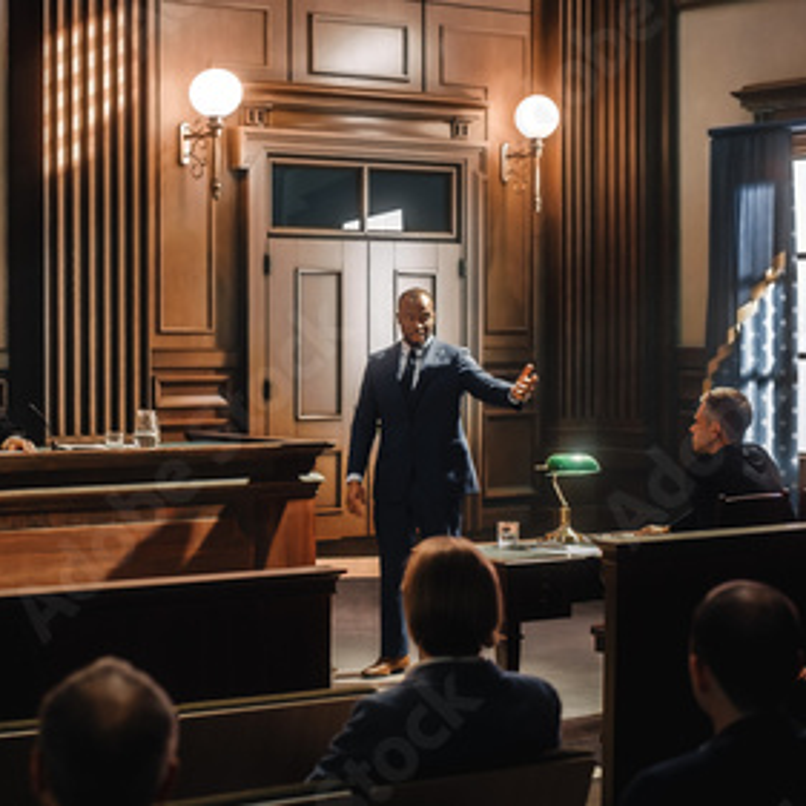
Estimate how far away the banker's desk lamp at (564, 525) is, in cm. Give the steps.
Opposite edges: (569, 452), (569, 543)
Actual span ≈ 31.5 cm
Span in pixels = 543 - 452 = 91 px
Focal length ≈ 1450 px
Distance from the camera = focal length × actual span / span in pixels = 1450 × 31.5 / 91 = 501.9 cm
